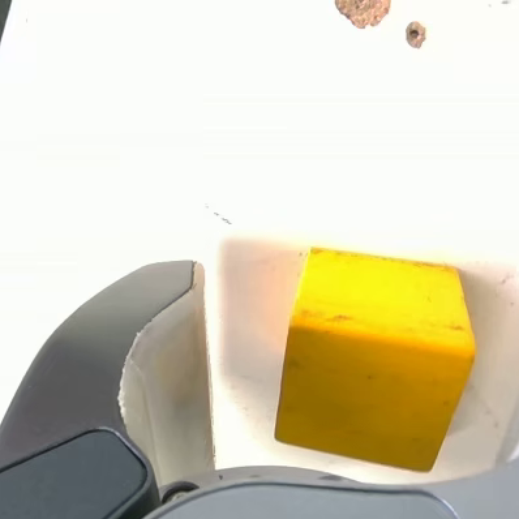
Edge to edge, the yellow cube spans 1.6 inches.
The distance from the camera to the yellow cube is 4.6 inches.
